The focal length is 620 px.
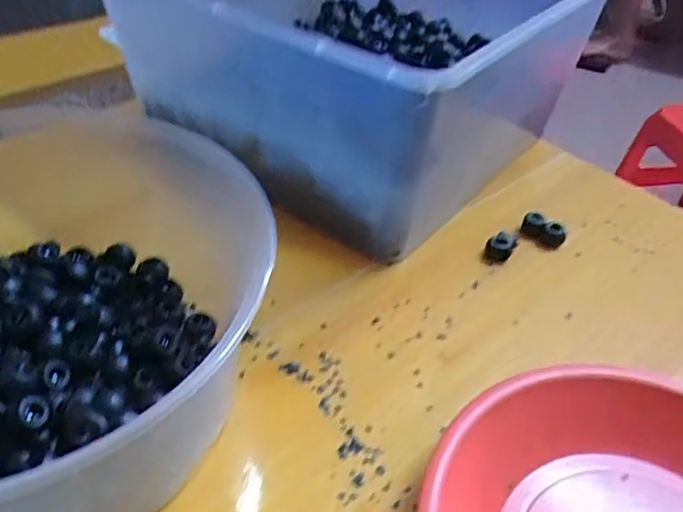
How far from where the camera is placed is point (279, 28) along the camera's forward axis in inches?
13.01

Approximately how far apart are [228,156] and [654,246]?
31.2 cm

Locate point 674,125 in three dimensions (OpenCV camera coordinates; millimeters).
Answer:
(542, -212, 1015)

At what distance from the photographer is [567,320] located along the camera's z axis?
389 mm

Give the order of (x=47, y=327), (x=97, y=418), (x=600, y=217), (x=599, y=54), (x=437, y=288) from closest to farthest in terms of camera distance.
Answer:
(x=97, y=418)
(x=47, y=327)
(x=437, y=288)
(x=600, y=217)
(x=599, y=54)

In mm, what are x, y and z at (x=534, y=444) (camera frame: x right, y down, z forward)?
(96, 93, 308)

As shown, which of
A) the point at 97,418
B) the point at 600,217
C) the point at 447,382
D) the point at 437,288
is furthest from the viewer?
the point at 600,217

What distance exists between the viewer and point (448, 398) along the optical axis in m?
0.337

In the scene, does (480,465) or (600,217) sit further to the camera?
(600,217)

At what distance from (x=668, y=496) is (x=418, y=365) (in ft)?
0.446

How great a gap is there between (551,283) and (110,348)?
276 mm

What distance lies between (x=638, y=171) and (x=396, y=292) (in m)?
0.922

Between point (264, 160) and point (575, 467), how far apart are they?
268 mm

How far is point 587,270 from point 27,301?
34.5 cm

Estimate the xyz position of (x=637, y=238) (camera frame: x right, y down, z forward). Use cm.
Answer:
(21.3, -1.2, 44.7)

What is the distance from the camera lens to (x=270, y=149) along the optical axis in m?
0.415

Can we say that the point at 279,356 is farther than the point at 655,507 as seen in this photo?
Yes

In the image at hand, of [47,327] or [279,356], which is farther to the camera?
[279,356]

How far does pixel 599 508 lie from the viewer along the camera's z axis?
290mm

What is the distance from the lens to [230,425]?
1.028ft

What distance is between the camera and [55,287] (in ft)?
1.088

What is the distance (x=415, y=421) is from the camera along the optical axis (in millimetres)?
325

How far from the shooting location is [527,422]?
1.017 ft
